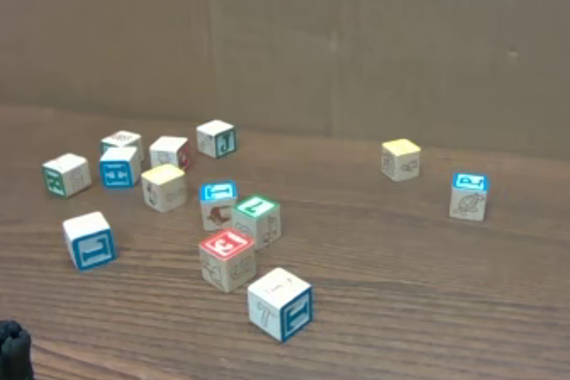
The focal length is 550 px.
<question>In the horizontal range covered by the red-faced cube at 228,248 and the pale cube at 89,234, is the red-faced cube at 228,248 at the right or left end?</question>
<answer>Right.</answer>
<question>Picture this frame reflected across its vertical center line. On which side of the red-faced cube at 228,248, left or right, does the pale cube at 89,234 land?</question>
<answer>Right.</answer>
